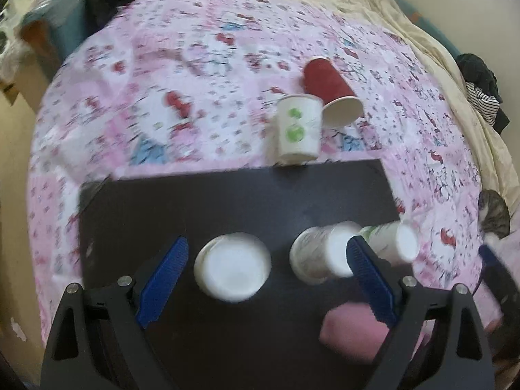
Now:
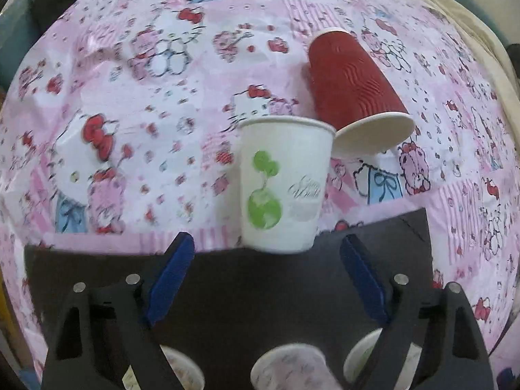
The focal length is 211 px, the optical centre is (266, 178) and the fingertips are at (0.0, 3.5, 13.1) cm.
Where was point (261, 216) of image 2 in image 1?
[295, 135]
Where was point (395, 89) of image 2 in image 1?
[354, 92]
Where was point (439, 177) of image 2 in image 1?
[387, 142]
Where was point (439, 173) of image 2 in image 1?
[386, 140]
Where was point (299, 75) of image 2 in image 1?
[298, 84]
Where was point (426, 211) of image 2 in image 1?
[381, 160]
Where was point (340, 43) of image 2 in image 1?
[322, 66]
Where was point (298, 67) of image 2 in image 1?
[296, 79]
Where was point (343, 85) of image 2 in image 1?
[324, 87]
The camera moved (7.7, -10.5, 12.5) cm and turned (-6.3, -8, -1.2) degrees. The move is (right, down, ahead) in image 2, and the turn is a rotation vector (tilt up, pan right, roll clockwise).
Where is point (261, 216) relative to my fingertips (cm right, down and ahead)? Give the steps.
Same point in image 1: (295, 135)
Lens distortion: small
With the camera's turn undone = (295, 135) rotated by (6.3, 8, 1.2) degrees = (328, 109)
Disparity in y = 109 − 216 = -107 px
Pixels from centre = 109 − 178 = -69 px
Depth = (focal length × move down − pixels from centre × move ahead) ÷ disparity = (211 × (-10.5) − (-69) × 12.5) ÷ (-107) = (-2215.5 − (-862.5)) ÷ (-107) = -1353 ÷ (-107) = 12.6 cm
Right of the camera = (x − centre x) × depth ÷ focal length = (261 − 266) × 12.6 ÷ 211 = -0.3 cm
Down from the camera = (y − centre y) × depth ÷ focal length = (216 − 178) × 12.6 ÷ 211 = 2.3 cm
From the fingertips = (right, down, depth) − fingertips = (-0.3, 2.3, 12.6) − (0.0, 3.5, 13.1) = (-0.3, -1.2, -0.5) cm
If I closed now, would that point be between the fingertips? maybe
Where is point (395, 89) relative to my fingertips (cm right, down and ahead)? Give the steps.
Same point in image 1: (354, 92)
Lens distortion: noticeable, but triangulation still works here
With the camera's turn undone = (354, 92) rotated by (6.3, 8, 1.2) degrees = (400, 58)
Disparity in y = 58 − 89 = -31 px
Pixels from centre = 58 − 178 = -120 px
Depth = (focal length × move down − pixels from centre × move ahead) ÷ disparity = (211 × (-10.5) − (-120) × 12.5) ÷ (-31) = (-2215.5 − (-1500)) ÷ (-31) = -715.5 ÷ (-31) = 23.1 cm
Right of the camera ≈ 17.7 cm
Down from the camera ≈ -12.2 cm
From the fingertips = (right, down, depth) − fingertips = (17.7, -12.2, 23.1) − (0.0, 3.5, 13.1) = (17.7, -15.7, 10.0) cm
If I closed now, would that point be between the fingertips? no
